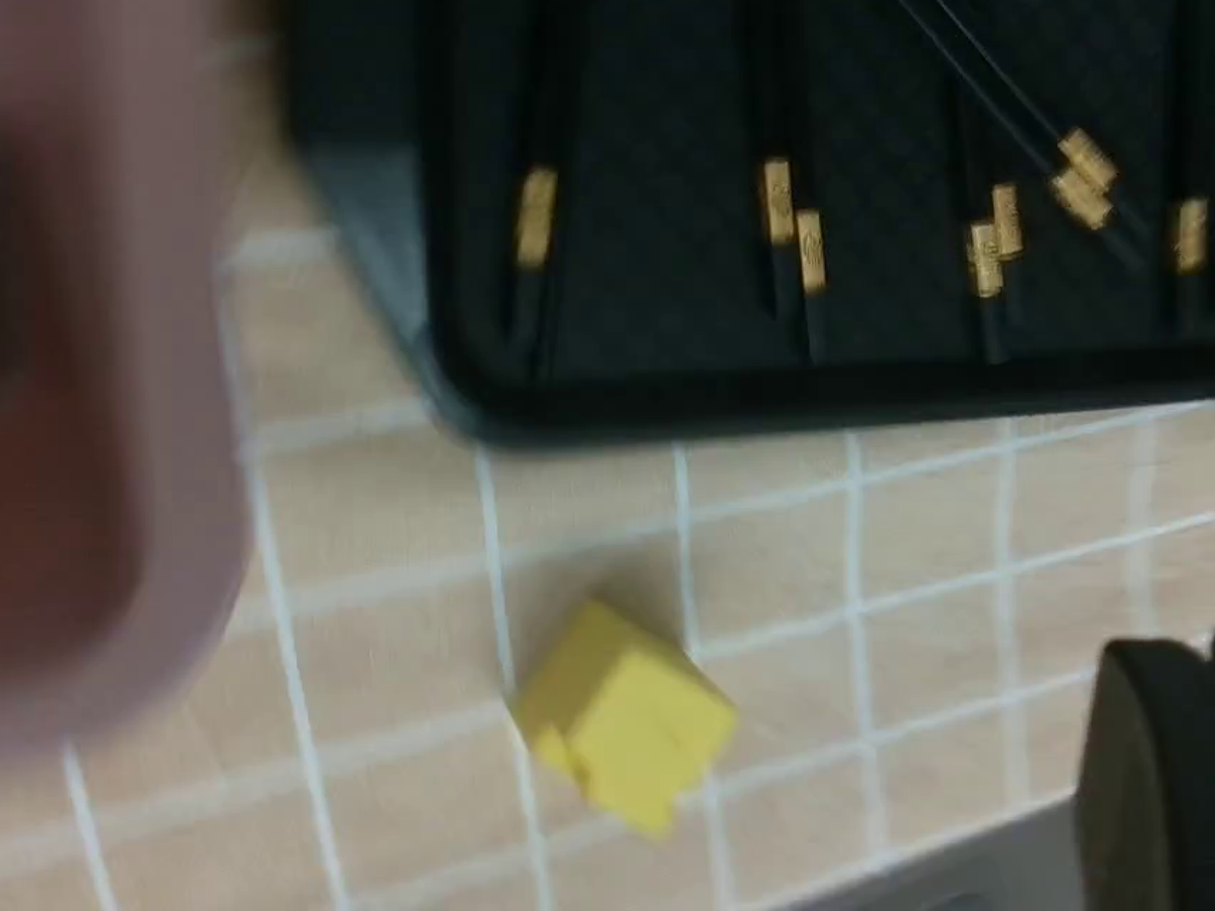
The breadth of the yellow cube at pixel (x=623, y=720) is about 4.8 centimetres.
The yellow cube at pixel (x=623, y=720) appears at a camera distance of 29.5 centimetres.
